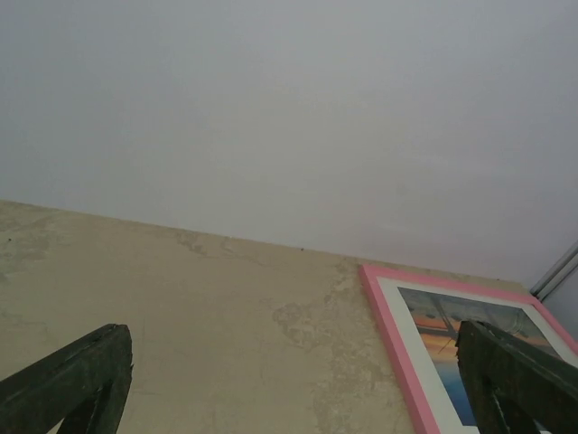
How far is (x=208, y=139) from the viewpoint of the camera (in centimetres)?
53.7

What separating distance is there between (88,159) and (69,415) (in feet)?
1.743

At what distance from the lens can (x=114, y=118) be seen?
499mm

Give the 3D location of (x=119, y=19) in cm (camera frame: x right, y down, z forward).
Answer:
(-21.1, -24.5, 43.1)

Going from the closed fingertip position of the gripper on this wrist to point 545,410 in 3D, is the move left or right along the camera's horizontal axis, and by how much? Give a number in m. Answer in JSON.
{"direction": "right", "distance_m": 0.045}

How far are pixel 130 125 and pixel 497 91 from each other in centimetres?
56.9

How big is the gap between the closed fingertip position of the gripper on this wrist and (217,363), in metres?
0.377

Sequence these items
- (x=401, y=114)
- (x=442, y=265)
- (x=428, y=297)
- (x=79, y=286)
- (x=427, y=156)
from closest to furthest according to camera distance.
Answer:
(x=79, y=286)
(x=401, y=114)
(x=427, y=156)
(x=428, y=297)
(x=442, y=265)

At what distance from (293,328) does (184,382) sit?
0.560 ft

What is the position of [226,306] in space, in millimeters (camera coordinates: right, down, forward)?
(-92, 128, 508)

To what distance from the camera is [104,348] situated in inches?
3.23

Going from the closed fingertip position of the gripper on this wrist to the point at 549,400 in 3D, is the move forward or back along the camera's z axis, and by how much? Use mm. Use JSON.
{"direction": "back", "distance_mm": 33}

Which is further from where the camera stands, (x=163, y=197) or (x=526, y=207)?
(x=526, y=207)

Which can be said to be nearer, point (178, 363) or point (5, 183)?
point (178, 363)

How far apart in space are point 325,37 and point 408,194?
31.7 centimetres

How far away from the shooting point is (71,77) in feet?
1.510

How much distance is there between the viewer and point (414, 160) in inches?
24.07

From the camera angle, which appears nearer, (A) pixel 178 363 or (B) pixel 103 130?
(A) pixel 178 363

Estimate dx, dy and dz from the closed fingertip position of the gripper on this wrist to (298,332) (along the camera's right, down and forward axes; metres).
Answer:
(0.011, 0.132, 0.417)

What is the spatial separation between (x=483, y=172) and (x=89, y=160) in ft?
2.198

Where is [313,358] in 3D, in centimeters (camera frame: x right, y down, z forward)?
(3.2, 19.2, 48.1)

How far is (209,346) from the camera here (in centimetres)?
44.6

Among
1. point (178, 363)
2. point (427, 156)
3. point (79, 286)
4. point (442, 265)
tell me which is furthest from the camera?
point (442, 265)

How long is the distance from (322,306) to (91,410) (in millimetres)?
512

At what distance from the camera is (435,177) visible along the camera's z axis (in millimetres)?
639

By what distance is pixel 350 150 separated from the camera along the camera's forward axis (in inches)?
22.94

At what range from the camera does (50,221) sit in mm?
537
